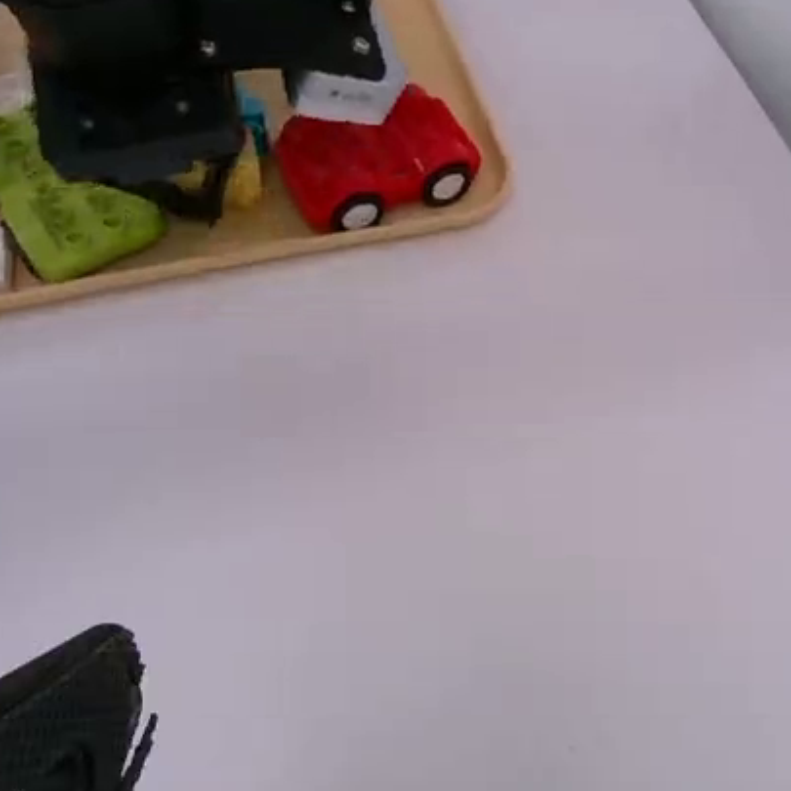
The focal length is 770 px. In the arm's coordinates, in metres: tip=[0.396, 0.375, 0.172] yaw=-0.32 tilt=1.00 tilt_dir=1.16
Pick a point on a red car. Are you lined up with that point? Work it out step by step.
Red car: pixel (377, 161)
Spot straight below the gripper: (432, 780)
Offset right in the picture ≈ -0.040 m
Offset up in the picture ≈ 0.260 m
Picture right, in the arm's axes = (cos(yaw), sin(yaw)) = (cos(-0.32), sin(-0.32)) = (0.949, -0.315)
Picture up, in the arm's axes = (-sin(yaw), cos(yaw)) = (0.315, 0.949)
Move = offset right × picture right + offset up × picture up = -0.040 × (0.949, -0.315) + 0.260 × (0.315, 0.949) = (0.044, 0.259) m
Target = tip + move = (0.396, 0.375) + (0.044, 0.259) = (0.440, 0.634) m
Length of the move = √(0.044² + 0.259²) = 0.263 m
Lined up (within 0.02 m)? 0.263 ≥ 0.02, so no
